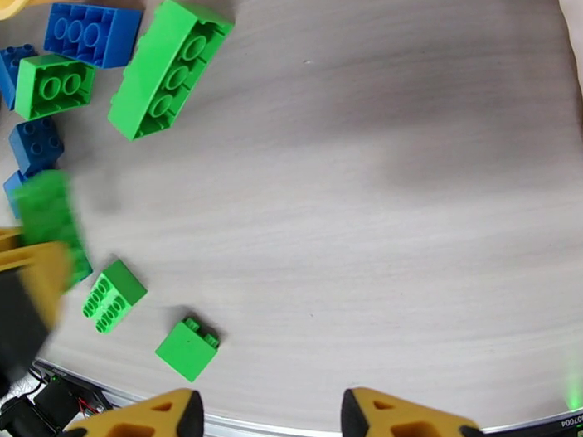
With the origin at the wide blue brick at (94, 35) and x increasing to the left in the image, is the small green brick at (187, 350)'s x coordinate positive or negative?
Negative.
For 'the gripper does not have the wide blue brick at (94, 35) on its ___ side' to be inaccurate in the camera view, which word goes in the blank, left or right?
Left.
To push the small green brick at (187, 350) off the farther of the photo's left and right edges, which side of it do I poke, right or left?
Left.
